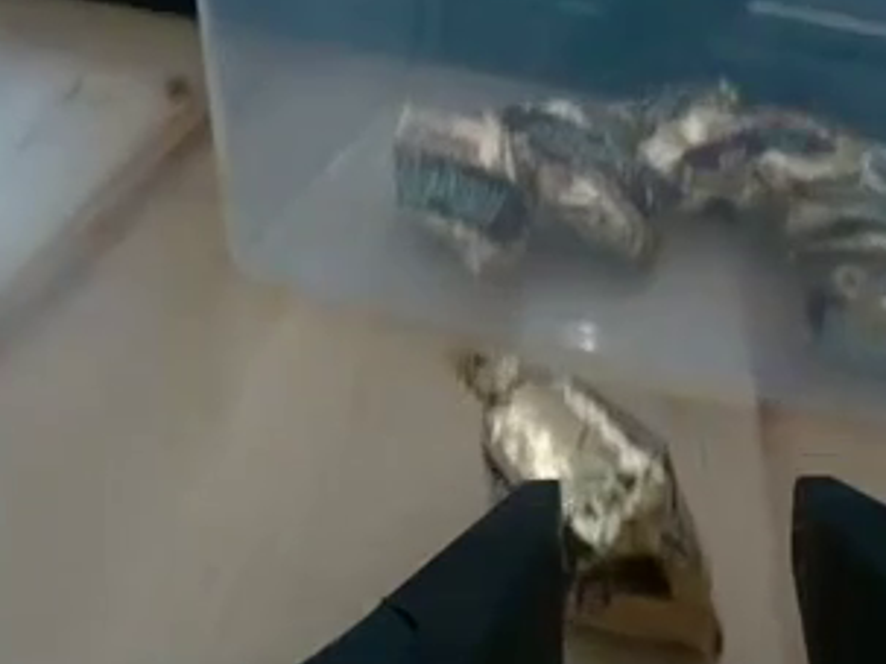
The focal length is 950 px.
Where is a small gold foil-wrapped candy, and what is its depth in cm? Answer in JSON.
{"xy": [466, 191], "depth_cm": 19.3}
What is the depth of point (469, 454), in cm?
15.5
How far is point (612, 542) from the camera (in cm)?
12.3
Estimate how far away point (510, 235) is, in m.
0.19
